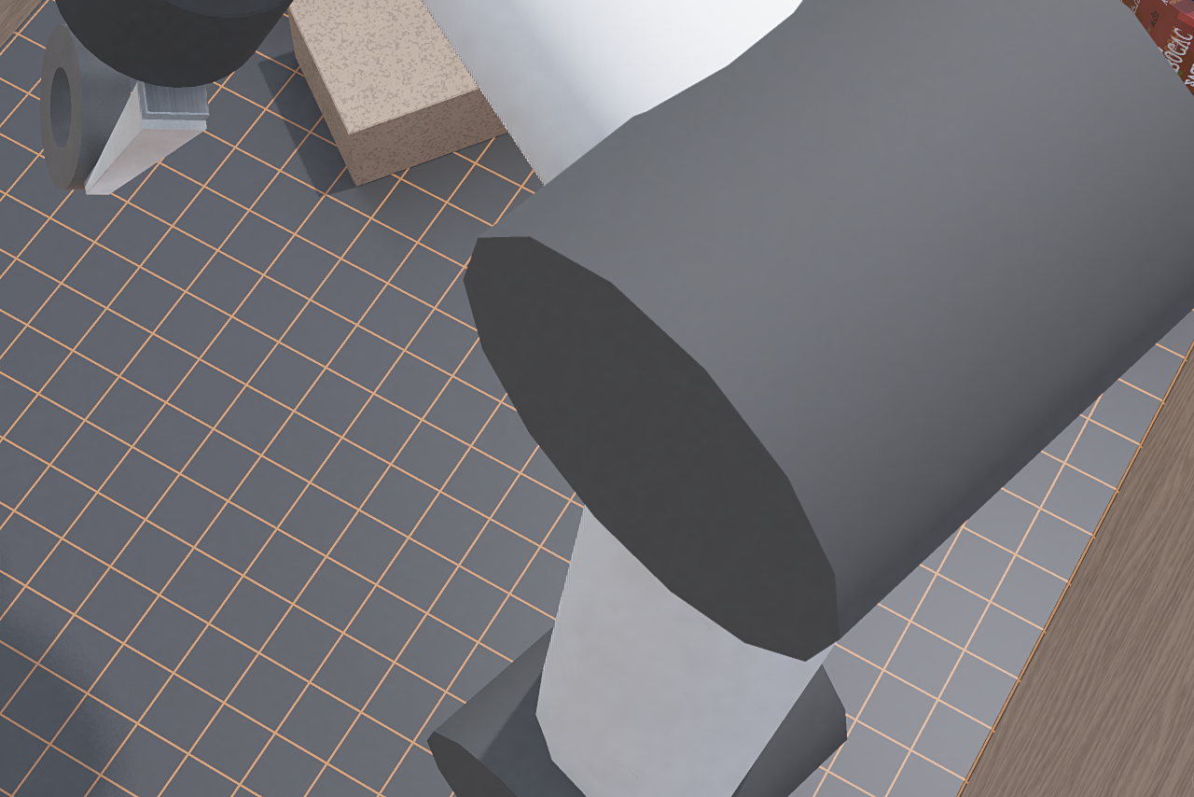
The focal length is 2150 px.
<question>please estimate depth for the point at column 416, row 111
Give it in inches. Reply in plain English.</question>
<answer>Maybe 43.3 inches.</answer>
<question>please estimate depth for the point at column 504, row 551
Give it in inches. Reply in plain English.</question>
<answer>Maybe 41.0 inches.</answer>
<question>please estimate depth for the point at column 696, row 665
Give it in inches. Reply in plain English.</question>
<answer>Maybe 23.0 inches.</answer>
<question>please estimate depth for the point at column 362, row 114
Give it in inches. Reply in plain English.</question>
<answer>Maybe 43.2 inches.</answer>
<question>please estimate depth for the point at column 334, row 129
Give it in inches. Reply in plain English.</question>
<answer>Maybe 44.6 inches.</answer>
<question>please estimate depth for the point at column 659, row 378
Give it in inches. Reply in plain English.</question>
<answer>Maybe 15.9 inches.</answer>
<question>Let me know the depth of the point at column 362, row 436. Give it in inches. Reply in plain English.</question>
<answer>It's 42.1 inches away.</answer>
